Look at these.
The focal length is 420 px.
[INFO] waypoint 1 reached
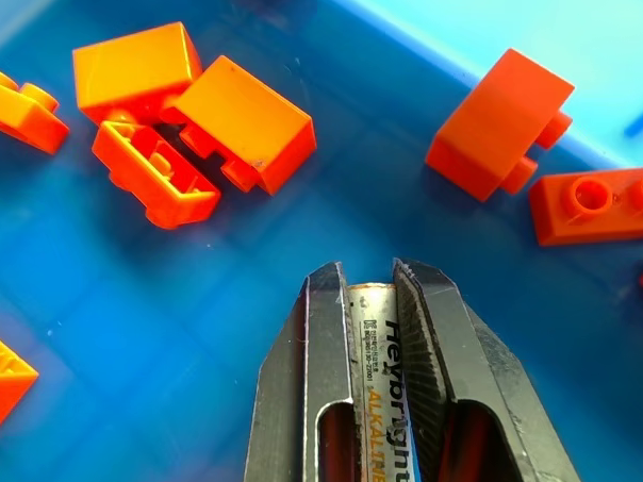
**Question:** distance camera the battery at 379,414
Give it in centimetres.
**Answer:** 8.0 centimeters

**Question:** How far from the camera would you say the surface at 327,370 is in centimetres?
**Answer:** 6.3 centimeters

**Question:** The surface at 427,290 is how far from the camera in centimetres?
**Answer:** 7.9 centimeters

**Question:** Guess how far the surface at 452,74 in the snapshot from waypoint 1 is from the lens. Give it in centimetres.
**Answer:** 12.0 centimeters

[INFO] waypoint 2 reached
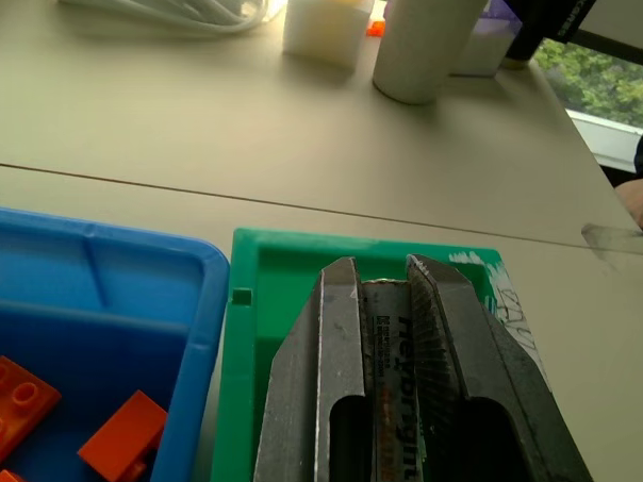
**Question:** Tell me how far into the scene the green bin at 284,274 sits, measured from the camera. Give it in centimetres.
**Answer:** 17.4 centimeters

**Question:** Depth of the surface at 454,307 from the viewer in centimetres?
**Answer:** 7.1 centimeters

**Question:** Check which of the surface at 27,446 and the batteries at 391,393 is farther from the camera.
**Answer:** the surface at 27,446

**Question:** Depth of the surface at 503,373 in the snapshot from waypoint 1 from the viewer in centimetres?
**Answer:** 6.2 centimeters

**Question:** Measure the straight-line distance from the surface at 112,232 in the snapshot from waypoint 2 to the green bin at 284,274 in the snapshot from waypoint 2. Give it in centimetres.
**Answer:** 6.9 centimeters

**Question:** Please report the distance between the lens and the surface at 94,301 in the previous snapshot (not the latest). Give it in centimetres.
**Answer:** 11.0 centimeters

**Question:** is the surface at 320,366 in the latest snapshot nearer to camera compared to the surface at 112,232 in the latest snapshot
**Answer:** yes

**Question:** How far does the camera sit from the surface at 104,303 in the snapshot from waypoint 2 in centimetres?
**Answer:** 19.3 centimeters

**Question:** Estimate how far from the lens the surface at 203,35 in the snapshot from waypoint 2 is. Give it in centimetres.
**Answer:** 39.5 centimeters

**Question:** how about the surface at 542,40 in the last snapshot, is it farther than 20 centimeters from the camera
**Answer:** yes

